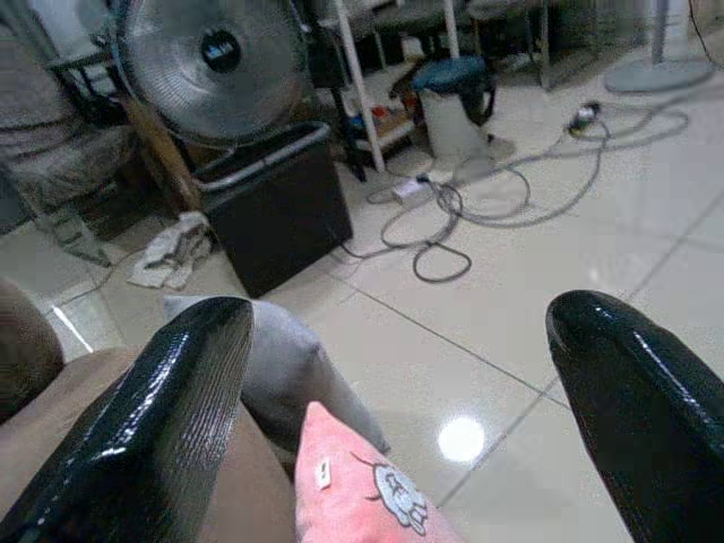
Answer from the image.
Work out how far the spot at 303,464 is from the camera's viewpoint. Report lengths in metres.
0.403 m.
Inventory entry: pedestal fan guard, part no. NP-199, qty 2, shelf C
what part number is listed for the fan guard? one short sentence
The fan guard's part number is NP-199.
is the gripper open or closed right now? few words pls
Open, fingers wide apart
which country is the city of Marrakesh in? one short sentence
Marrakesh is in Morocco.
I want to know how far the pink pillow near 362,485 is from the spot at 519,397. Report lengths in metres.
0.531 m.
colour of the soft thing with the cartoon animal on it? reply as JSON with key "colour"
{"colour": "pink"}
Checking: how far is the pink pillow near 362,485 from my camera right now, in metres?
0.397 m.
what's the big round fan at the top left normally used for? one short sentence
It's used to blow air around and keep people cool.
